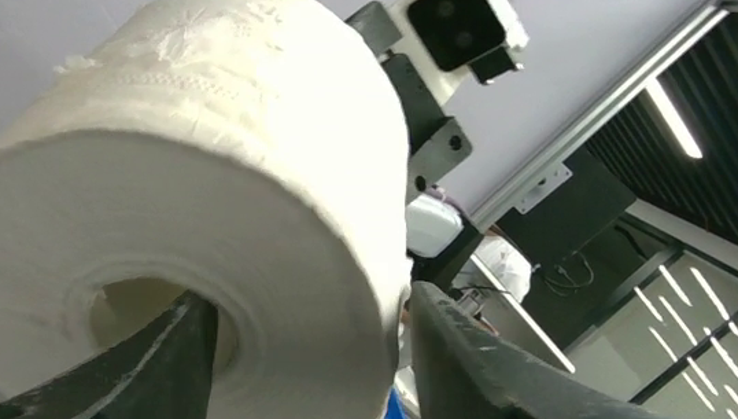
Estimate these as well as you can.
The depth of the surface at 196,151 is 5 in.
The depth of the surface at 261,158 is 5 in.
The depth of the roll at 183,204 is 5 in.
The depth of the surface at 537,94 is 35 in.
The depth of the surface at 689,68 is 133 in.
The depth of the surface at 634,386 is 190 in.
